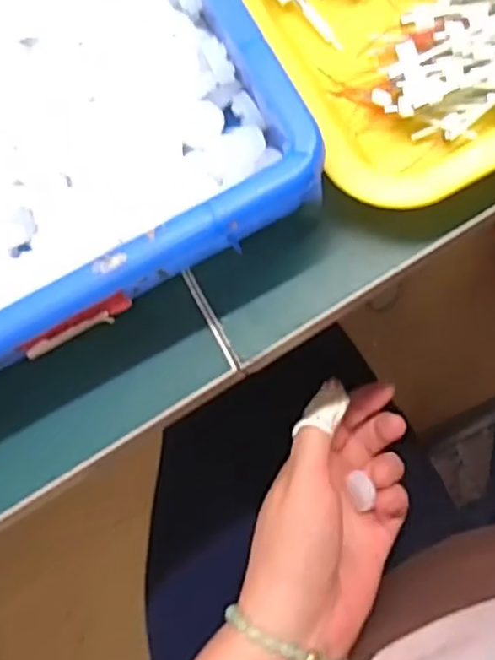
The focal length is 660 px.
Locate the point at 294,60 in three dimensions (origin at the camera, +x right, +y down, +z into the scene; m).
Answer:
(0.022, -0.131, 0.304)

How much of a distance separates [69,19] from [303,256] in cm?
15.5

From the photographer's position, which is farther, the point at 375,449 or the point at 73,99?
the point at 375,449

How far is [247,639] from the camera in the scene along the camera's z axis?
34.2 centimetres

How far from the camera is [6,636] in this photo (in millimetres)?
1055

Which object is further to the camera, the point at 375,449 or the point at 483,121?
the point at 375,449

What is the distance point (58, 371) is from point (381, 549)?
202 millimetres

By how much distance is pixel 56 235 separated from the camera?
292mm

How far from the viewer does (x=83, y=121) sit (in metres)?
0.299

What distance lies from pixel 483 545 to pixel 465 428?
16.8 cm

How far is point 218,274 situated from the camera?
0.994ft

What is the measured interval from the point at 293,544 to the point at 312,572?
0.050 ft

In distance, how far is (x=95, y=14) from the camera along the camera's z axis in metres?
0.299

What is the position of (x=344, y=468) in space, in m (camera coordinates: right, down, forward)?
(0.059, 0.077, 0.406)

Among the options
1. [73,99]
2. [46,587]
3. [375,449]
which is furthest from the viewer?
[46,587]

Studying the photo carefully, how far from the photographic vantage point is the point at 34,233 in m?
0.293

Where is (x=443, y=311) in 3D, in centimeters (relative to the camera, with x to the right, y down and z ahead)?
(30.6, -3.1, 101.1)

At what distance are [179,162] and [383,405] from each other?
0.666 ft

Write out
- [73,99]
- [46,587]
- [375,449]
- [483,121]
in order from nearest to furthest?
[483,121] < [73,99] < [375,449] < [46,587]

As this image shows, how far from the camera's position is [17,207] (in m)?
0.300

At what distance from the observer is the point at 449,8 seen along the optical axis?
0.283 meters

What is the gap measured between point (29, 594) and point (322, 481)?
0.800 meters

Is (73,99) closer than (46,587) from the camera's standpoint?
Yes
